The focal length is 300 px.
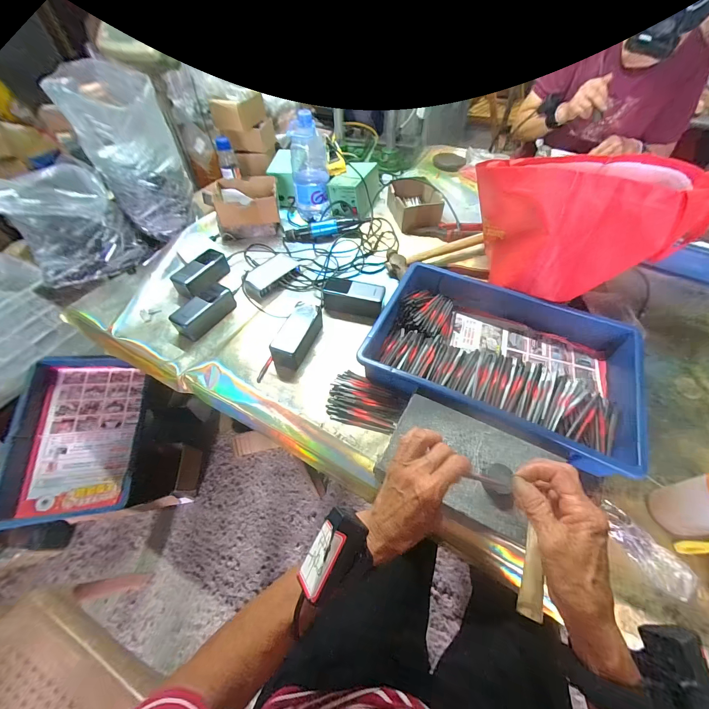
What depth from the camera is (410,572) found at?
469 millimetres

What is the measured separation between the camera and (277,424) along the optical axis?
1.725 feet

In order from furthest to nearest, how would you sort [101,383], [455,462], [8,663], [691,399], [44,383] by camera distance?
[101,383]
[44,383]
[691,399]
[8,663]
[455,462]

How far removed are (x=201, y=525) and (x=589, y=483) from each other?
0.959 metres

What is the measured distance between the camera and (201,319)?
2.022ft

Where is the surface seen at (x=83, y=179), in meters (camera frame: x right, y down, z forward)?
(-0.533, -0.344, 0.592)

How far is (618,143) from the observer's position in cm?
87.9

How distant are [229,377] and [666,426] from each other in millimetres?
767

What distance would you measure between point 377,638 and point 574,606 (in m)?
0.325

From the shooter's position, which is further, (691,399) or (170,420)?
(170,420)

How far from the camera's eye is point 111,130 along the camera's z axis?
618 millimetres

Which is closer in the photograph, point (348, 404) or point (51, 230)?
point (348, 404)

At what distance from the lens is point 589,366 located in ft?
1.871

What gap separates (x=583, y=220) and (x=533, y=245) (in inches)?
2.99

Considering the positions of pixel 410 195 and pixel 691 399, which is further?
pixel 410 195

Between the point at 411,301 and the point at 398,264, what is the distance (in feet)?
0.465

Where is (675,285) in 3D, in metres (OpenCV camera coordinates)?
(0.737, -0.158, 0.690)

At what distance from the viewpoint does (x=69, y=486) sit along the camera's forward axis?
0.781 metres

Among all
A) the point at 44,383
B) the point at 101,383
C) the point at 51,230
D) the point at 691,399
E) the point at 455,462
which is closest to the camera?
the point at 455,462

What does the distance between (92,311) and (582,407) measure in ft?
3.121

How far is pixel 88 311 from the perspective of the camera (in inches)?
25.43

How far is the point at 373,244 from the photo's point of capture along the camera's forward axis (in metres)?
0.794

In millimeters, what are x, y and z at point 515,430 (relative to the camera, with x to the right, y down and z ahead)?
(244, 115, 457)
